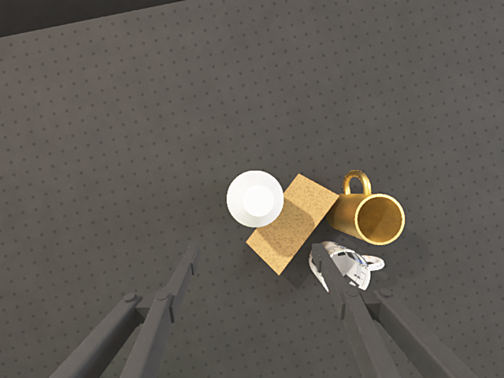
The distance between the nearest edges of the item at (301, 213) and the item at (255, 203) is 0.7 cm.
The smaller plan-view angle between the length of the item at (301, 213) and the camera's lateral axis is 52°.
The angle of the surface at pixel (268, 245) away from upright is 47°.
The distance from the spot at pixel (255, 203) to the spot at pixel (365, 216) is 26.0 cm.
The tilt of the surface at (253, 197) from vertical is 90°.
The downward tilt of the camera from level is 88°.
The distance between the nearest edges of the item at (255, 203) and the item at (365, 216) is 9.8 cm.
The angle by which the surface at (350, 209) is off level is 90°.
